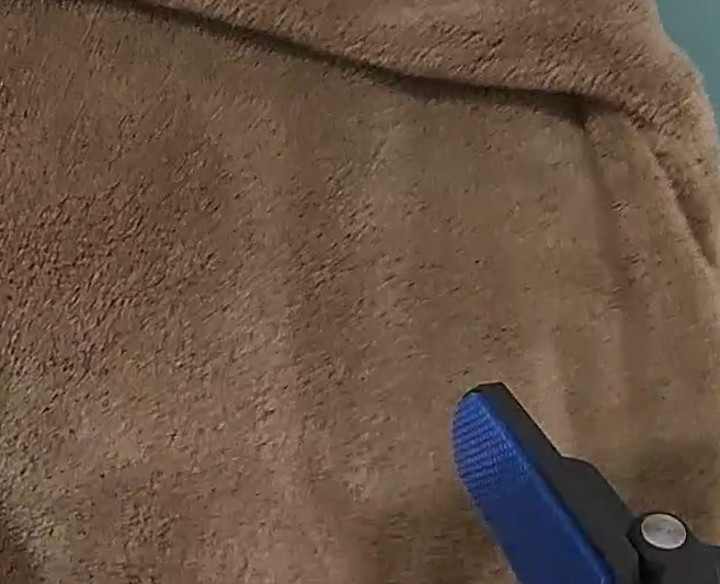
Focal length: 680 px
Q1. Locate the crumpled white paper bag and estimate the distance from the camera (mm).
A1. I can't tell, because I don't see any crumpled white paper bag.

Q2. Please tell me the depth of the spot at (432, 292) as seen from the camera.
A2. 137 mm

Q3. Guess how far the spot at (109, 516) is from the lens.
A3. 109 mm

